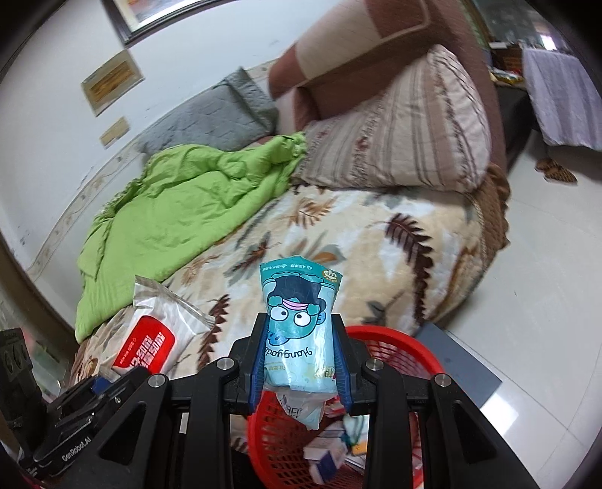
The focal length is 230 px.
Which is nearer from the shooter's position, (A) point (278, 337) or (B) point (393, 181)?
(A) point (278, 337)

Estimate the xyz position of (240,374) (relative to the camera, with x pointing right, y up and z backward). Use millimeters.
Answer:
(-20, -40, -73)

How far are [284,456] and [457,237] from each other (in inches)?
15.29

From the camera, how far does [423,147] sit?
0.307 metres

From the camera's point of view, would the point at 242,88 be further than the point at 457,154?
Yes

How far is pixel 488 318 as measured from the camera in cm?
47.6

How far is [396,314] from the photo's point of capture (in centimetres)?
29.0

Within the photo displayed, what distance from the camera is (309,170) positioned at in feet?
2.108

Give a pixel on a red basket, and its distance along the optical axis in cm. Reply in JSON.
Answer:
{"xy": [399, 346], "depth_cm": 20.4}

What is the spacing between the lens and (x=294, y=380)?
87mm

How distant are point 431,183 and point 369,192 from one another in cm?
15.6

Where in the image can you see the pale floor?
[545, 270]

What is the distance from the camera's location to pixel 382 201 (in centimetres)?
40.3

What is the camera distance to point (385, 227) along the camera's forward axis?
350mm

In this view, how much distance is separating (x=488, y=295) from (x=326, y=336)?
0.717m

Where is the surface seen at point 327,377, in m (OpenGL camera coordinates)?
(0.013, -0.050, -0.090)

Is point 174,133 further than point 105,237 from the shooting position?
Yes

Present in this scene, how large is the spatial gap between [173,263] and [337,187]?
0.556m

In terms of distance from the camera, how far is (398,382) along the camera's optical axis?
0.213ft
